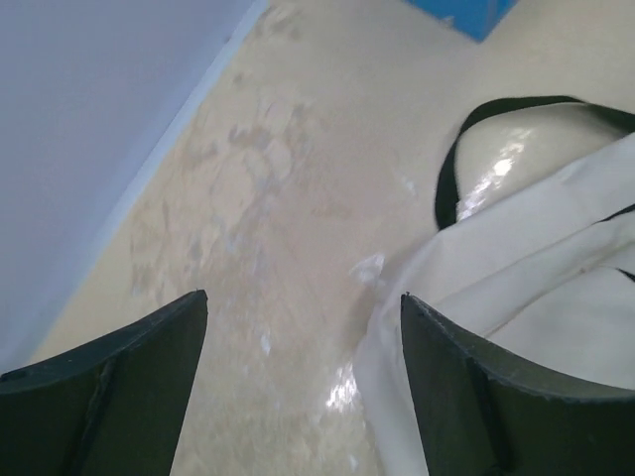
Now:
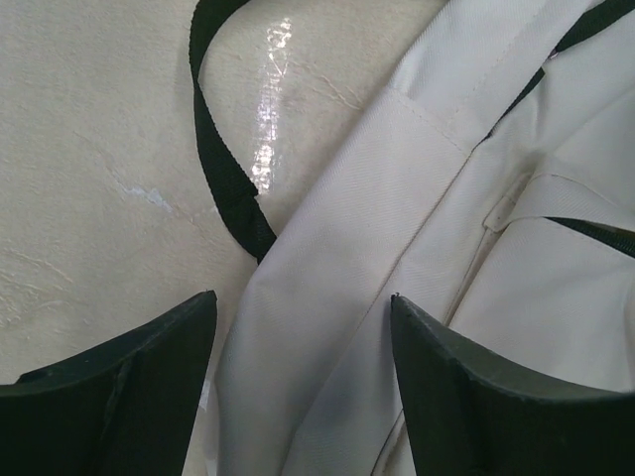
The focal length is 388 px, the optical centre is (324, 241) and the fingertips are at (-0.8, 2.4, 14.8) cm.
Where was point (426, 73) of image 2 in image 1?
[579, 175]
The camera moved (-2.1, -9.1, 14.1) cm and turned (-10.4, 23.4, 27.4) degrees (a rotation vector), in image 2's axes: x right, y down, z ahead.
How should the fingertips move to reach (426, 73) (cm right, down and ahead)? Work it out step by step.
Same point in image 1: (579, 175)
Lens distortion: too large to triangulate
Estimated depth ≈ 16.1 cm
Right of the camera = (x − centre x) × depth ÷ focal length = (426 − 324) × 16.1 ÷ 388 = 4.2 cm
Down from the camera = (y − centre y) × depth ÷ focal length = (73 − 241) × 16.1 ÷ 388 = -7.0 cm
From the fingertips = (right, down, depth) − fingertips = (4.2, -7.0, 16.1) − (-0.8, 2.4, 14.8) = (5.0, -9.4, 1.3) cm
Would the fingertips close on that exact spot? no
